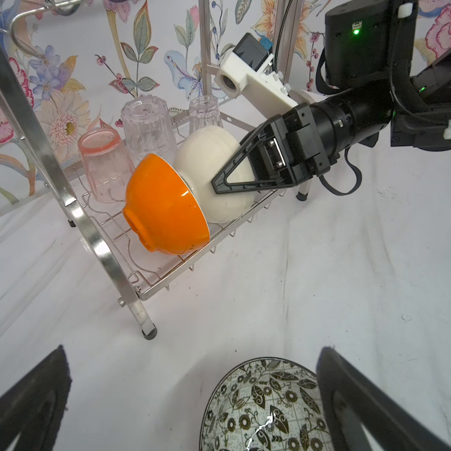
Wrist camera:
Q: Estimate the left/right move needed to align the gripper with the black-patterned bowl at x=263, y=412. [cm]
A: 6.5 cm to the right.
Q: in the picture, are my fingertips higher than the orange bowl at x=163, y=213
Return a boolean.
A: False.
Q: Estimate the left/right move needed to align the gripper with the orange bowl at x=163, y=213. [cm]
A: 2.5 cm to the left.
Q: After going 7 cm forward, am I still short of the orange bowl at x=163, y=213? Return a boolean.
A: True
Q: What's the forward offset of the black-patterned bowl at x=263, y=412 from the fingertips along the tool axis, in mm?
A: About 70 mm.
